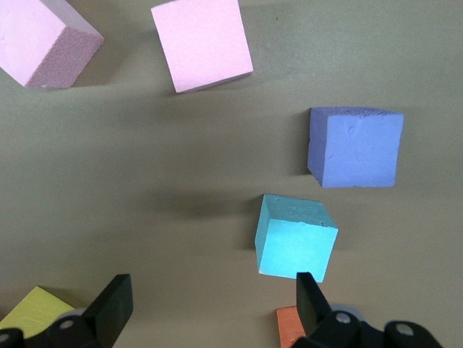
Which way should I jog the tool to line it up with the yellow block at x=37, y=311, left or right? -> Hmm, left.
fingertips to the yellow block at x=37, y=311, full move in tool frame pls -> Move 8.4 inches to the left, 4.5 inches down and 5.8 inches forward.
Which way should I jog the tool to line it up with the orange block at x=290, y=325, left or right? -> Hmm, right.
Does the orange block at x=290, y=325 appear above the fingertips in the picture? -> No.
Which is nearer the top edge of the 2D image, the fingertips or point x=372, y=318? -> The fingertips are closer to the top edge than point x=372, y=318.
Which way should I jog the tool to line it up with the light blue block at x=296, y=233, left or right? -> Hmm, right.
